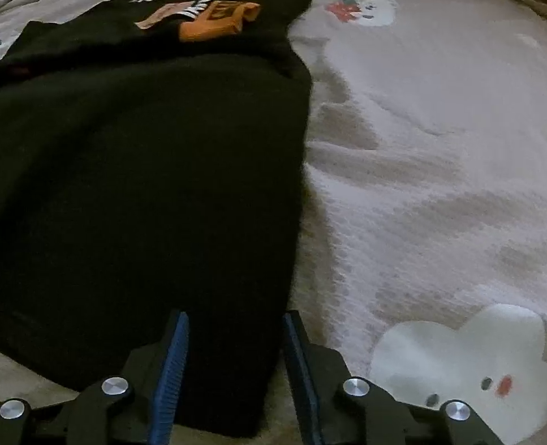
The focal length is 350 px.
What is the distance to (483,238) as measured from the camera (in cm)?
13.7

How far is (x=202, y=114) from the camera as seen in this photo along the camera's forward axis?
187mm

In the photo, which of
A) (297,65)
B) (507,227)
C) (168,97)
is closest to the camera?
(507,227)

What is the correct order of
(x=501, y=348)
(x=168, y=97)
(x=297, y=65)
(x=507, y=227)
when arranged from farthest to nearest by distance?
1. (x=297, y=65)
2. (x=168, y=97)
3. (x=507, y=227)
4. (x=501, y=348)

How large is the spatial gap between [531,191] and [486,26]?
0.288m

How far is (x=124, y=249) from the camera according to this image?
0.470 ft

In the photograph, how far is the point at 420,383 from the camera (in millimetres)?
110

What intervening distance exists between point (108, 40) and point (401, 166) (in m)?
0.273

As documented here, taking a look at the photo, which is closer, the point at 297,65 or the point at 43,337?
the point at 43,337

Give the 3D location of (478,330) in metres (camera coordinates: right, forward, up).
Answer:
(0.081, 0.115, -0.041)

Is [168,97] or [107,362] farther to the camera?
[168,97]

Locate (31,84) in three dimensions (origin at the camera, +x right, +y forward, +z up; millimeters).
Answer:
(-222, 249, 133)

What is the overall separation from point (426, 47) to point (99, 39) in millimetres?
303

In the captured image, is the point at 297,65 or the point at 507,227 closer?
the point at 507,227

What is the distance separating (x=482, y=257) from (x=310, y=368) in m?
0.098

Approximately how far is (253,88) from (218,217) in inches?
3.74

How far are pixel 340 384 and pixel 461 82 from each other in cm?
25.0

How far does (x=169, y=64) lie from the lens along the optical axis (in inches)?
9.31

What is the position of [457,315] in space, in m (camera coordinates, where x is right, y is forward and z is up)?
(0.073, 0.119, -0.035)

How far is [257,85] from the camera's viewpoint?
20.1 centimetres

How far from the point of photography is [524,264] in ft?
0.421

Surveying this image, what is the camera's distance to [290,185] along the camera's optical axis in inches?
5.97

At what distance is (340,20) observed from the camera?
31.5 cm
